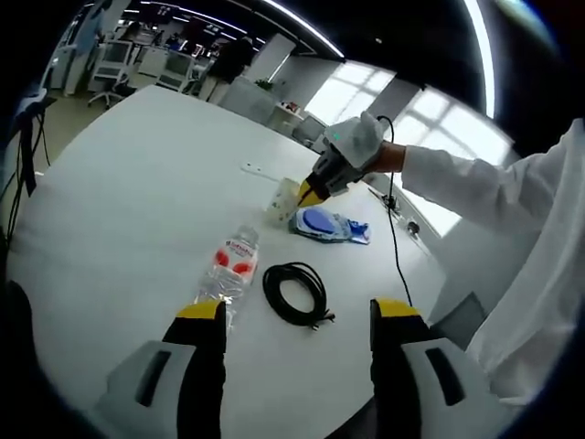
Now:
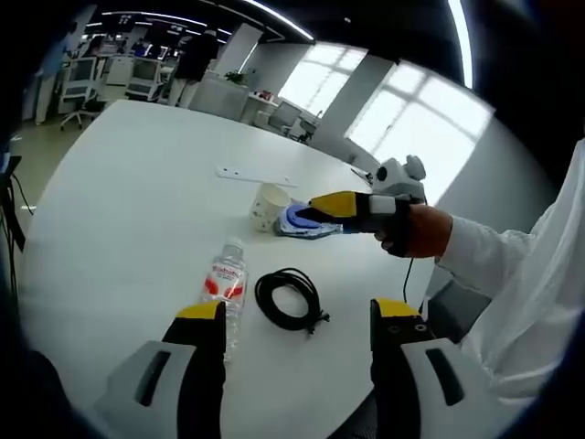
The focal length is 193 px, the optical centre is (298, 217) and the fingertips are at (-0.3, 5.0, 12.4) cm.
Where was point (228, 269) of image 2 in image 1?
[241, 246]
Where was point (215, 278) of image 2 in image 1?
[227, 251]
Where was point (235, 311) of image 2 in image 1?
[242, 290]
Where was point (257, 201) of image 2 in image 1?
[277, 193]
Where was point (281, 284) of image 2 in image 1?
[290, 278]
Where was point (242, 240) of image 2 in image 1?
[257, 229]
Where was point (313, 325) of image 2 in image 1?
[317, 322]
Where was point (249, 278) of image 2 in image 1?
[259, 264]
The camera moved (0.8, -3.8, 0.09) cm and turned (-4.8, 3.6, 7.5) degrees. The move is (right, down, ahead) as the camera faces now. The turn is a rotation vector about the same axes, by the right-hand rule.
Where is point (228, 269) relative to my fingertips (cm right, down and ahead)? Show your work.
In image 1: (241, 246)
Lens distortion: too large to triangulate
Depth ≈ 21.8 cm
Right of the camera ≈ -8.5 cm
Down from the camera ≈ 6.3 cm
From the fingertips = (right, down, depth) − fingertips = (-8.5, 6.3, 21.8) − (-0.3, 5.0, 12.4) = (-8.2, 1.3, 9.4) cm
Is that point where the fingertips would close? no
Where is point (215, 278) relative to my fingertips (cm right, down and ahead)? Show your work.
In image 1: (227, 251)
Lens distortion: too large to triangulate
Depth ≈ 20.0 cm
Right of the camera ≈ -9.6 cm
Down from the camera ≈ 7.0 cm
From the fingertips = (right, down, depth) − fingertips = (-9.6, 7.0, 20.0) − (-0.3, 5.0, 12.4) = (-9.3, 2.0, 7.6) cm
Is that point where the fingertips would close? no
